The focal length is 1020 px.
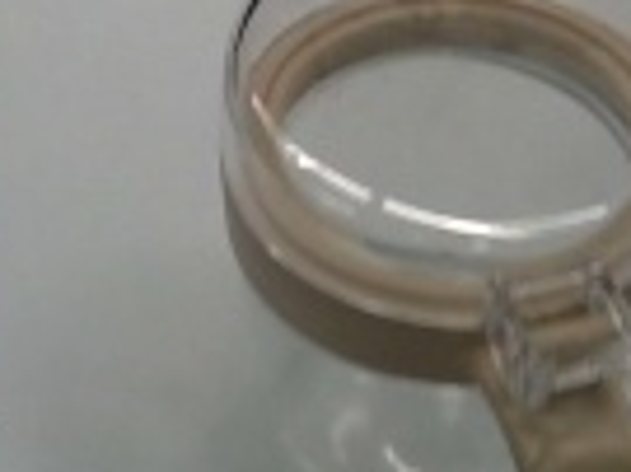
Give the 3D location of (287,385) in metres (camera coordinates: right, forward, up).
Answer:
(-0.007, 0.250, -0.036)

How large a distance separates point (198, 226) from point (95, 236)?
0.028 metres

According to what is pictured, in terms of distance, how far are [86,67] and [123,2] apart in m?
0.035

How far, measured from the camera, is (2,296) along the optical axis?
10.59 inches

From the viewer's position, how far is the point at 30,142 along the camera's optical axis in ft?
0.996

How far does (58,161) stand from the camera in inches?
11.76

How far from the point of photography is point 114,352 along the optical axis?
257 mm

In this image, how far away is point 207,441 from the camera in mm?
241

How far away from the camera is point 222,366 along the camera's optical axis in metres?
0.253

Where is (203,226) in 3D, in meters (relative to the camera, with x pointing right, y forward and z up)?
(-0.031, 0.282, 0.003)

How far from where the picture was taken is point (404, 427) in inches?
9.51

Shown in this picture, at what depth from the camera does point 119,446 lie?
0.792ft

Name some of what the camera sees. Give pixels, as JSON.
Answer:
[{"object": "jug", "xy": [460, 170]}]
